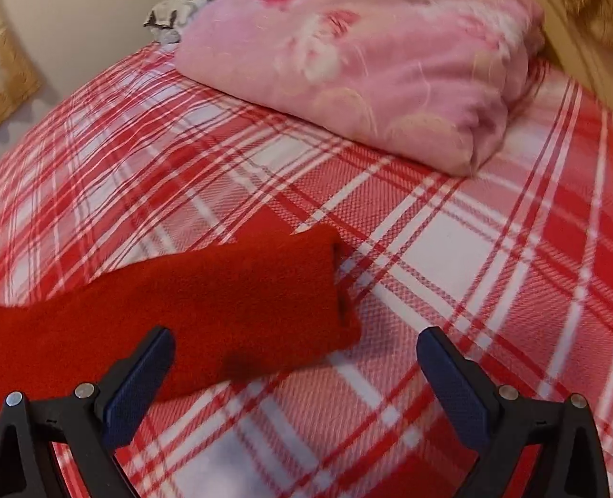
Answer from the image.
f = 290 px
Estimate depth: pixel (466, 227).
Around 16.6 cm.
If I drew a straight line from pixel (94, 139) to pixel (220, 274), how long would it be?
The distance is about 43.4 cm.
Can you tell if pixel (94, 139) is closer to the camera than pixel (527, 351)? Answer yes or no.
No
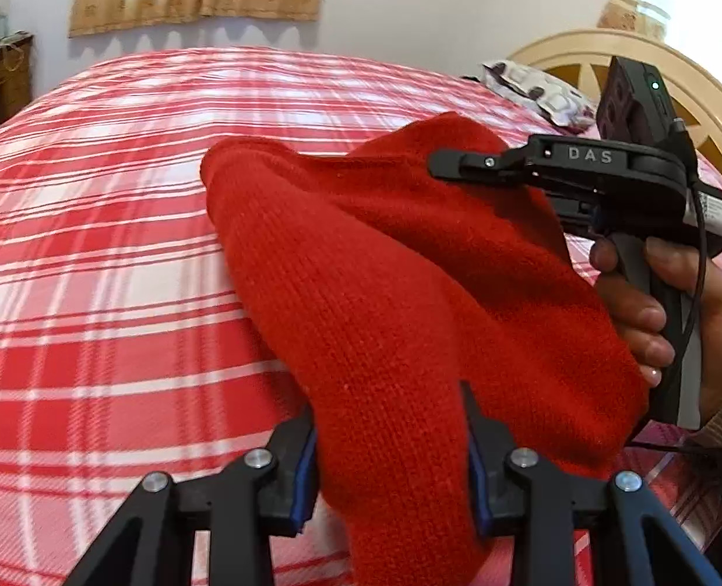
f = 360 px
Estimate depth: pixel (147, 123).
Around 40.0 cm.
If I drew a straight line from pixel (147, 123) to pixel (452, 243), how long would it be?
The distance is about 48.1 cm.
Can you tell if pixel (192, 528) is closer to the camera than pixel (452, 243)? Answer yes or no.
Yes
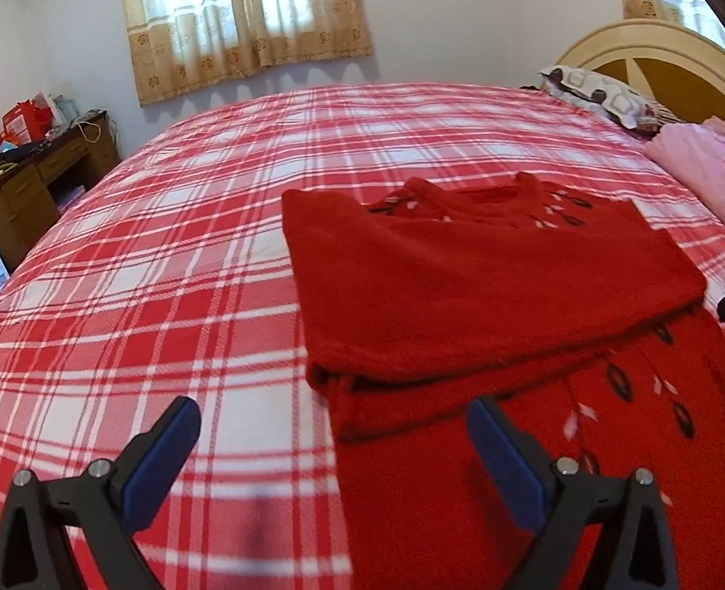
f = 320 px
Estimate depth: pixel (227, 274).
Around 25.0 cm.
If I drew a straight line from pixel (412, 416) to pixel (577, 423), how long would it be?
The distance is about 9.4 cm.
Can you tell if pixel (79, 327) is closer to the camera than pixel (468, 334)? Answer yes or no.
No
